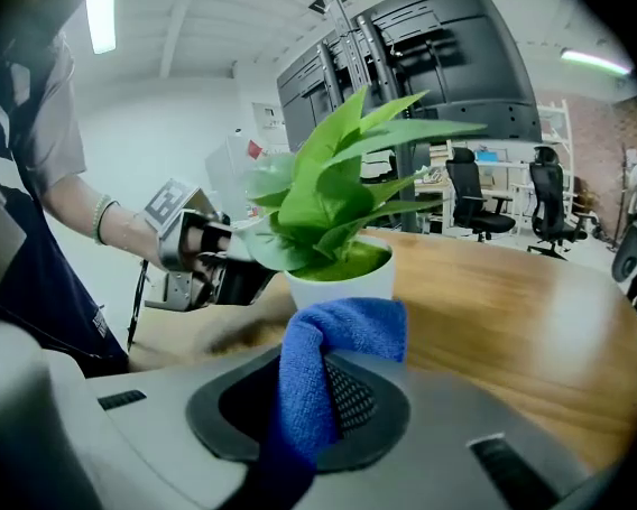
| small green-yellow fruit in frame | N. |
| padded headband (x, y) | Not in frame. |
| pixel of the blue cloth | [330, 336] |
